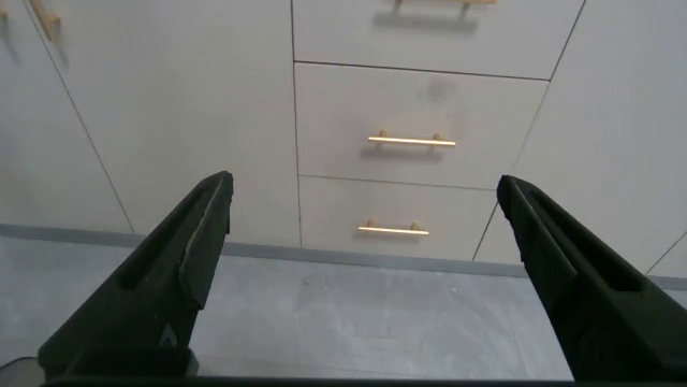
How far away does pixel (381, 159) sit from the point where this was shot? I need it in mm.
I'd say 695 mm.

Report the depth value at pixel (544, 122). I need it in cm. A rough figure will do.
Maybe 63 cm.

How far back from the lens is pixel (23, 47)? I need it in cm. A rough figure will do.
About 58 cm.

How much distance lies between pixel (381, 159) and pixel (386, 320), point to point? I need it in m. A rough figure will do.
Somewhere around 0.38 m.

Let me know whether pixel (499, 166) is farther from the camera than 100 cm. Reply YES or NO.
NO

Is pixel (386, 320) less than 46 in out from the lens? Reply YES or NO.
YES

